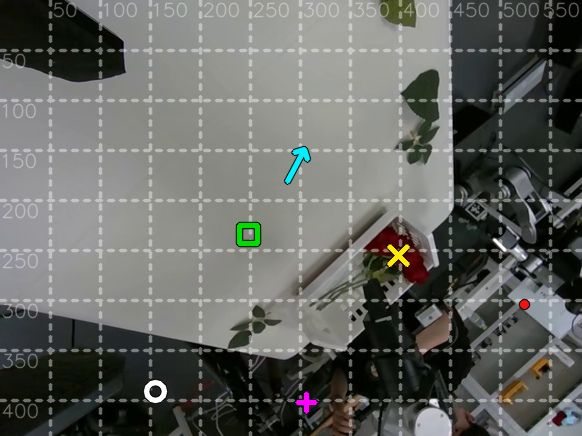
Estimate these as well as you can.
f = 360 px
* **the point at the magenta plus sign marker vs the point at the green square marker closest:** point at the green square marker
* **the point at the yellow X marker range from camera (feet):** 2.9
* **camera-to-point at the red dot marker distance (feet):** 8.8
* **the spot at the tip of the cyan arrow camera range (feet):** 1.8
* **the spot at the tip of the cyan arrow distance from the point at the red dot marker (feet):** 9.4
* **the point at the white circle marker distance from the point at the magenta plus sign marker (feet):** 7.7
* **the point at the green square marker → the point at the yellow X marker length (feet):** 1.4
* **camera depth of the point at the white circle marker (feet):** 7.8
